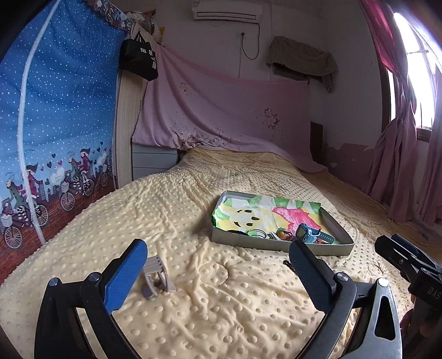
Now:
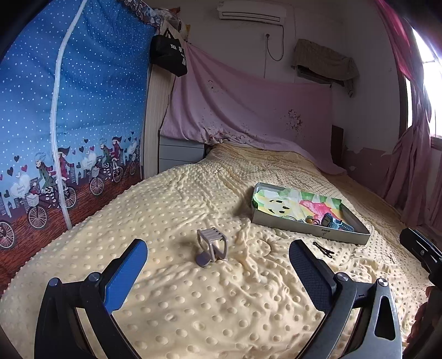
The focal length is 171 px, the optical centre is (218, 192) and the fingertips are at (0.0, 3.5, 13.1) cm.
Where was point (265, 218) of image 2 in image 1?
[225, 237]
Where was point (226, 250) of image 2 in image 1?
[168, 282]
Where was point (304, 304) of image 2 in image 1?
[261, 345]
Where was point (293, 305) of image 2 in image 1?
[247, 348]
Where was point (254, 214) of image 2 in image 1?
[212, 233]
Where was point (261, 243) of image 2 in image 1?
[218, 268]
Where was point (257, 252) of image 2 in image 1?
[211, 280]
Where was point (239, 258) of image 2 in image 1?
[188, 288]
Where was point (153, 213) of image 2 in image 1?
[104, 236]
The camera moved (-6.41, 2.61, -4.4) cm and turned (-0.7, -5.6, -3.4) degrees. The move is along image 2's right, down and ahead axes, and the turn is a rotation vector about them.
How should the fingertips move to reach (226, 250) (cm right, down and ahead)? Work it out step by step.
Match in image 1: (168, 282)
Lens distortion: too large to triangulate
Estimated depth ≈ 24.4 cm
Right of the camera ≈ 1.2 cm
Down from the camera ≈ 8.6 cm
From the fingertips = (right, down, depth) - fingertips = (1.2, 8.6, 24.4) - (0.0, 3.5, 13.1) = (1.2, 5.1, 11.3) cm
Would the fingertips close on that exact spot? no
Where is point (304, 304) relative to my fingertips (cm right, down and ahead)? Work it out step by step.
Match in image 1: (261, 345)
Lens distortion: too large to triangulate
Estimated depth ≈ 17.5 cm
Right of the camera ≈ 11.8 cm
Down from the camera ≈ 15.3 cm
From the fingertips = (right, down, depth) - fingertips = (11.8, 15.3, 17.5) - (0.0, 3.5, 13.1) = (11.8, 11.8, 4.4) cm
Would the fingertips close on that exact spot? no
